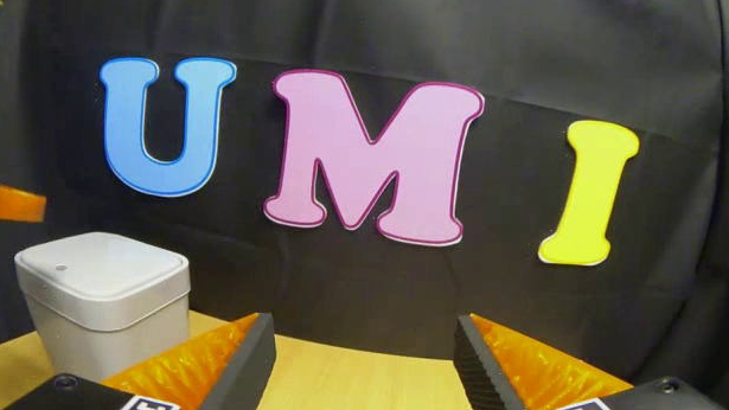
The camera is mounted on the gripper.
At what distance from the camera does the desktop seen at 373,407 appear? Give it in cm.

60.8 centimeters.

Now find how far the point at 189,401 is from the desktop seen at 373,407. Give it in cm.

64.2 centimeters.

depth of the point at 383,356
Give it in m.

0.780 meters.

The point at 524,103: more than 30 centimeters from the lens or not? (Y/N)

Y.

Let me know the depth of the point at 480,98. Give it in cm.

59.8 centimeters.

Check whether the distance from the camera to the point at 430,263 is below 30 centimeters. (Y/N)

N.

